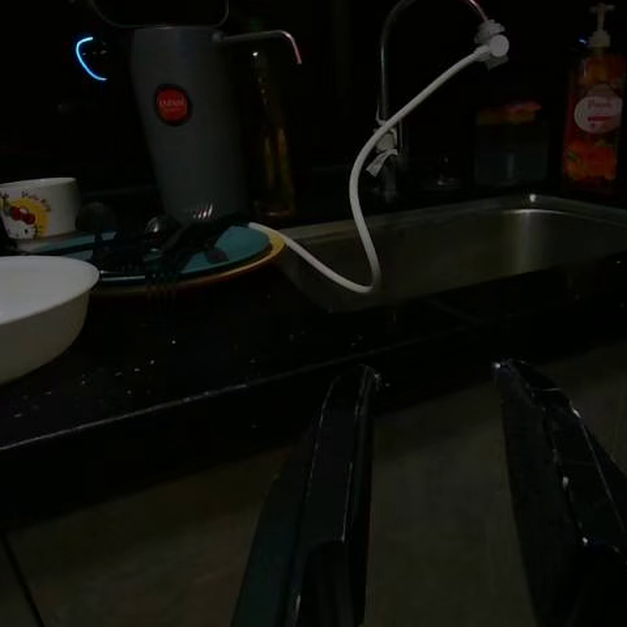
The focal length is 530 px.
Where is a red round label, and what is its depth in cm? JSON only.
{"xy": [173, 102], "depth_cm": 61.6}
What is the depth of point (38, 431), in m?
0.26
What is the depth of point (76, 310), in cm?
31.9
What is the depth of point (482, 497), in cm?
44.8
